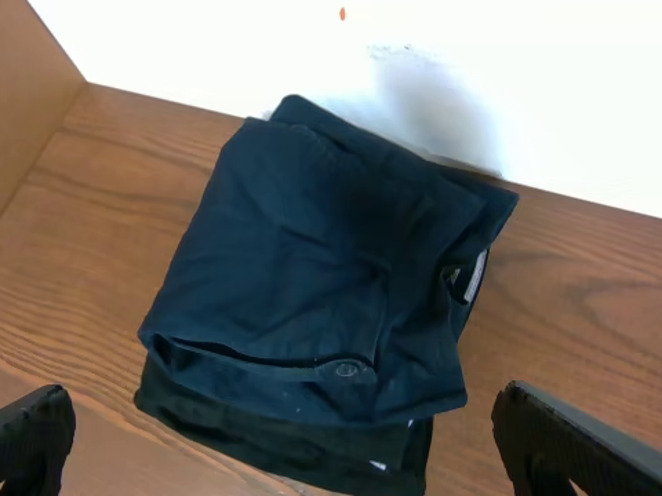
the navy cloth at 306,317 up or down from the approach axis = down
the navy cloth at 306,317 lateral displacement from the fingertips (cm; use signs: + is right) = 1.7
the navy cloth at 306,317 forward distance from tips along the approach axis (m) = 0.215
